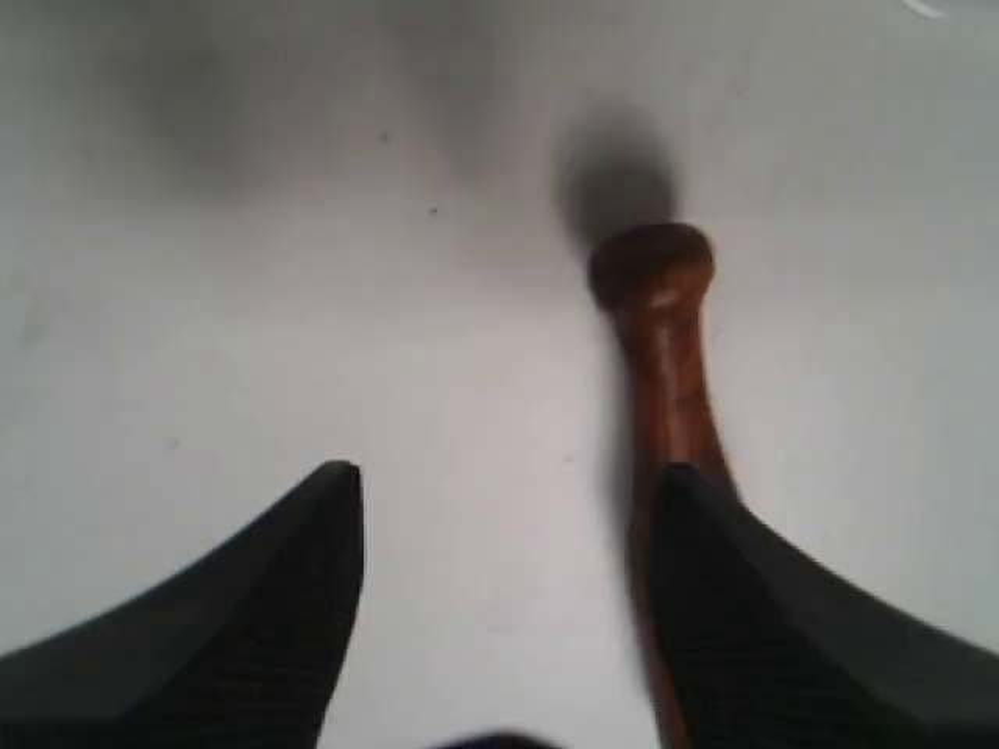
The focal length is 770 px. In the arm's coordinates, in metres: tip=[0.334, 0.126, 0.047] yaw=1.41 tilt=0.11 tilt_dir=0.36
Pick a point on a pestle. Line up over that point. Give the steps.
Pestle: pixel (664, 369)
Where the gripper would land: (487, 377)
Error right in the picture ≈ 0.036 m
Error up in the picture ≈ 0.011 m
Picture right, in the arm's axes = (cos(yaw), sin(yaw)) = (cos(1.41), sin(1.41)) = (0.160, 0.987)
Picture up, in the arm's axes = (-sin(yaw), cos(yaw)) = (-0.987, 0.160)
Move = error right * picture right + error up * picture up = 0.036 * (0.160, 0.987) + 0.011 * (-0.987, 0.160) = (-0.005, 0.037) m
Target = tip + move = (0.334, 0.126) + (-0.005, 0.037) = (0.329, 0.163) m
Length of the move = sqrt((-0.005)^2 + 0.037^2) = 0.037 m
Already lined up (within 0.02 m)? 0.037 >= 0.02, so no
